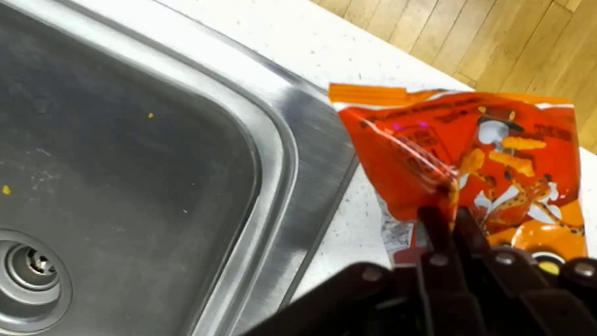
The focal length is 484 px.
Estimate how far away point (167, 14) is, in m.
0.275
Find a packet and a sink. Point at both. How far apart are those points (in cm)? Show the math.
Packet: pixel (524, 153), depth ≈ 17.1 cm
Sink: pixel (95, 179), depth ≈ 43.6 cm
Difference in the image plane ≈ 29.4 cm
Depth difference = 43.6 - 17.1 = 26.5 cm
Total distance = sqrt(difference in the image plane^2 + depth difference^2) = sqrt(29.4^2 + 26.5^2) = 39.6 cm
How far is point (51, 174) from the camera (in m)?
0.434
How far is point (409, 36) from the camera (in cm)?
113.3
